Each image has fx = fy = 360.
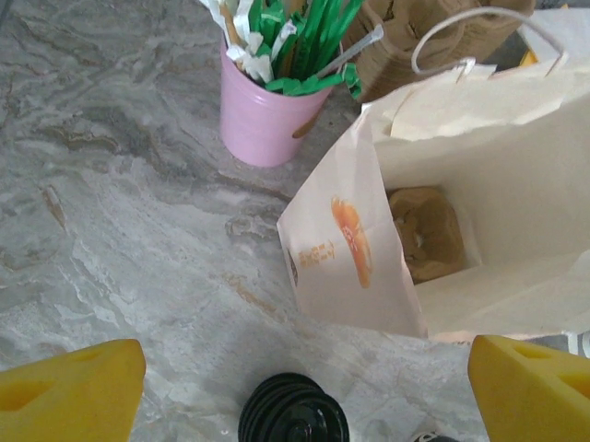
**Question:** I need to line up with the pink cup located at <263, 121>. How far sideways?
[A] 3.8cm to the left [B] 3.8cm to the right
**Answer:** A

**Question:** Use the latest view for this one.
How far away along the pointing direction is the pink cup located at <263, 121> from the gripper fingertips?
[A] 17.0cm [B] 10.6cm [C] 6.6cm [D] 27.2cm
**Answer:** D

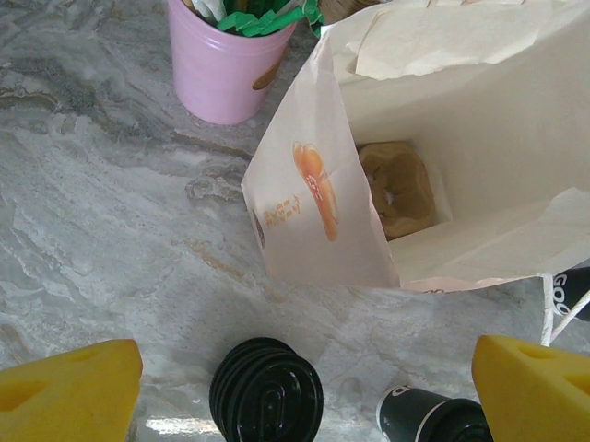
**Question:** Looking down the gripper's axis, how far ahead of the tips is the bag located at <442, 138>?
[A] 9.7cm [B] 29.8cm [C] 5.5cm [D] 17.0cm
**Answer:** B

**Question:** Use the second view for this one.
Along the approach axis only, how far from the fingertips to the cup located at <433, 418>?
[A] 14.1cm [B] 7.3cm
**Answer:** A

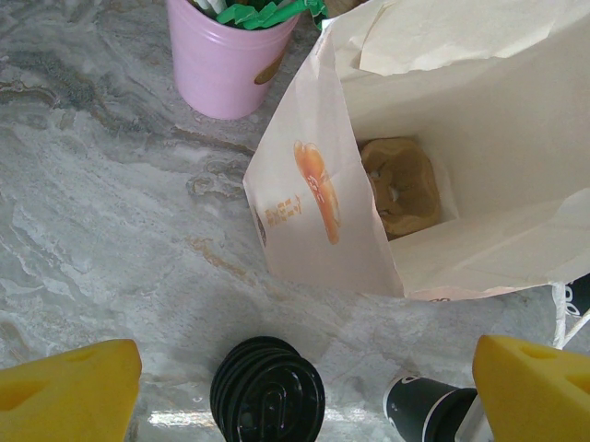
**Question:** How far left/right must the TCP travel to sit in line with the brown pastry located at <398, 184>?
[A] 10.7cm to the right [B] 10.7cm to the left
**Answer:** A

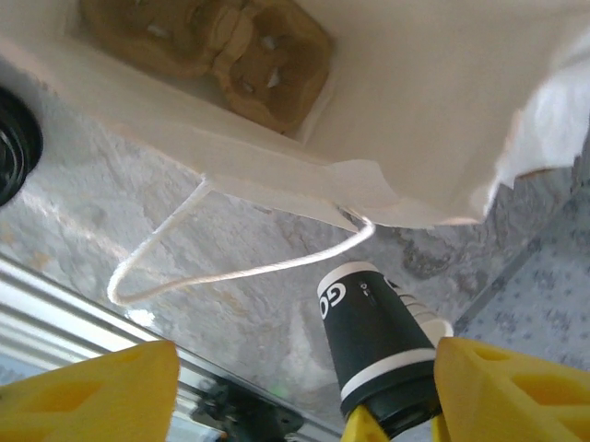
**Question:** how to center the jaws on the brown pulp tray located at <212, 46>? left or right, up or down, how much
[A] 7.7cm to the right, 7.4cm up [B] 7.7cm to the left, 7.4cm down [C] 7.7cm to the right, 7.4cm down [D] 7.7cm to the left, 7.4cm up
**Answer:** D

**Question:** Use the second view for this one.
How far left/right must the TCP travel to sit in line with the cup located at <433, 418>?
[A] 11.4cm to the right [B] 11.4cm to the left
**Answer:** A

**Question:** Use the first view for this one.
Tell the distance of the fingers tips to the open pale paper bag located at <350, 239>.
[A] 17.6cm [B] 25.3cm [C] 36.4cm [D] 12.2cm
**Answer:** D

